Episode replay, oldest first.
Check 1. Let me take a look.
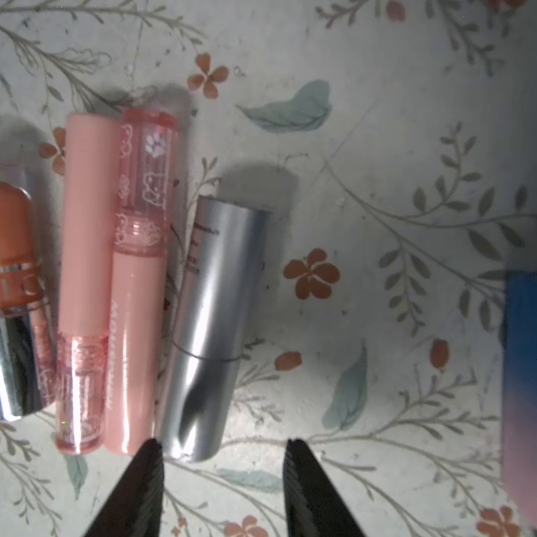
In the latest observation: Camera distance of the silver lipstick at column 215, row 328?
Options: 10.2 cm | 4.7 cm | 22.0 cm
10.2 cm
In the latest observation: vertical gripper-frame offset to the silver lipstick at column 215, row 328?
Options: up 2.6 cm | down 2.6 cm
up 2.6 cm
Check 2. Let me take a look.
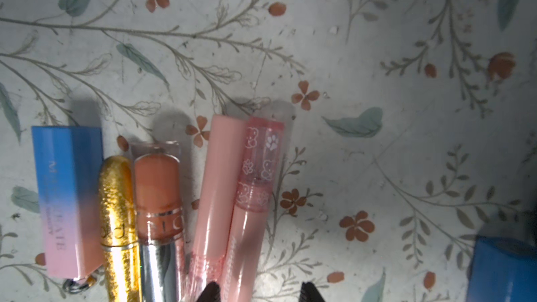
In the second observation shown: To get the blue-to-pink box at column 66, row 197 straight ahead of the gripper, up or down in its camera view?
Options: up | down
up
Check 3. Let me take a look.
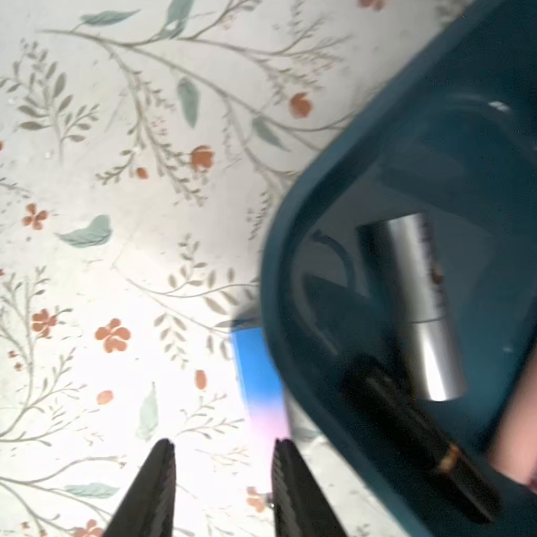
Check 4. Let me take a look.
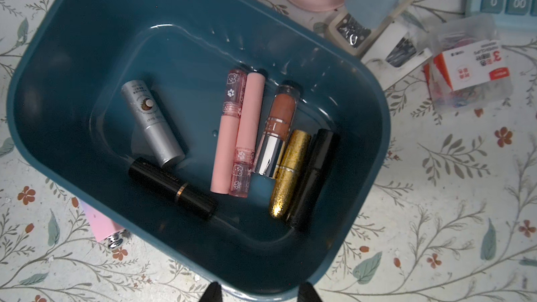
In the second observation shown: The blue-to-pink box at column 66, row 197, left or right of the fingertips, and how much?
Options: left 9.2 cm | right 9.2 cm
left 9.2 cm
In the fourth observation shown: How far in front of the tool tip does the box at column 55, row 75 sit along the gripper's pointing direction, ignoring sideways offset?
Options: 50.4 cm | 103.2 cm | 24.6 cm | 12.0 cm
12.0 cm
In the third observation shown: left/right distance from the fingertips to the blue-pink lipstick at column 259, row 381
right 1.2 cm
